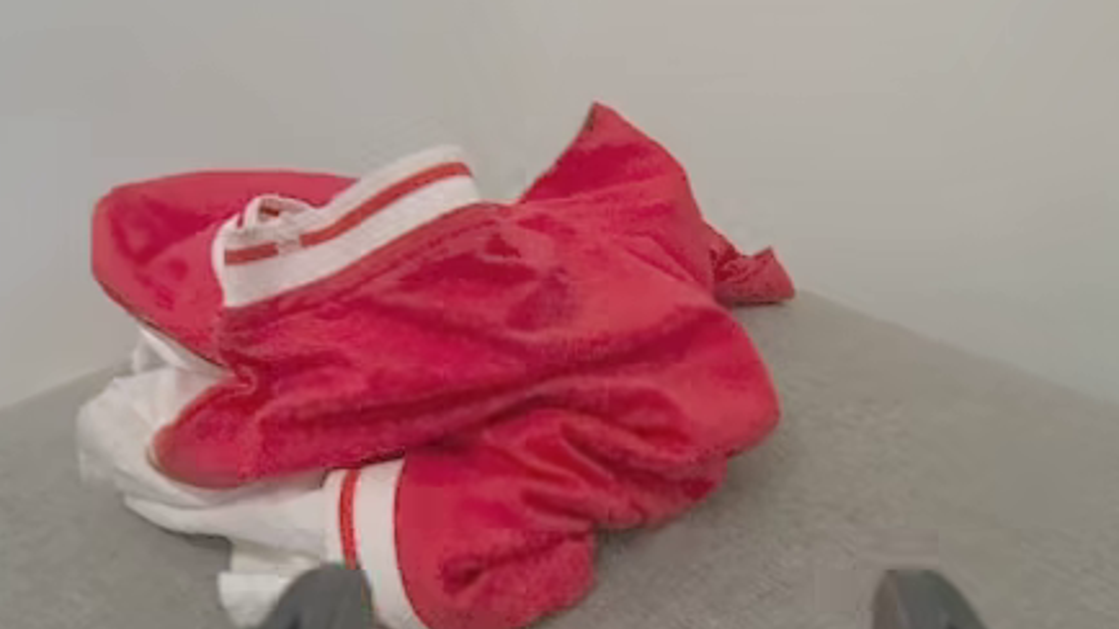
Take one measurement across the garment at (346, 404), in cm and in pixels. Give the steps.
Actual size ≈ 18.2 cm
Opposite edges: (80, 448), (745, 340)
Apparent size = sqrt((745 - 80)^2 + (448 - 340)^2) = 674 px
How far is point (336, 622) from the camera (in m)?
0.097
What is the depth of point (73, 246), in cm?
90.8
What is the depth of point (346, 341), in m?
0.292
